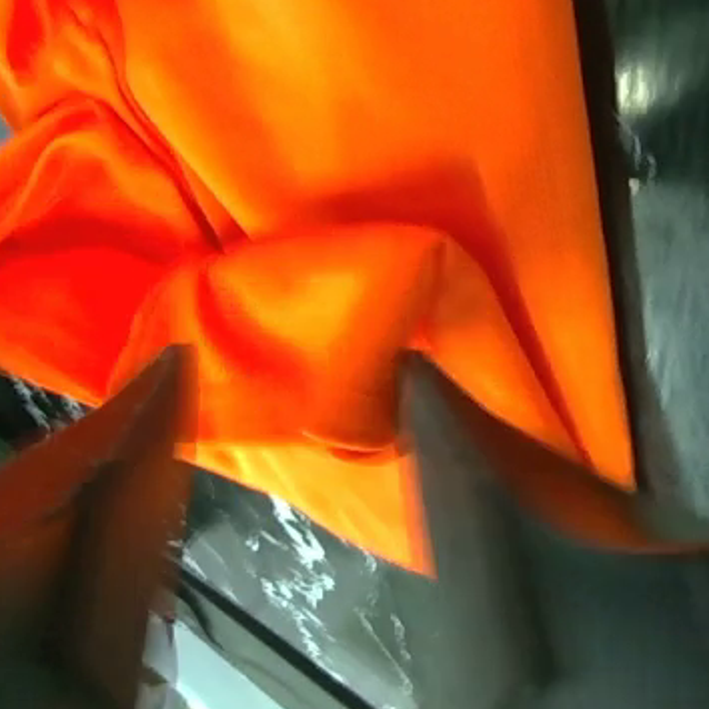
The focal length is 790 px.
Under 18 cm from my fingertips to the orange cloth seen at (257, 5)?
Yes
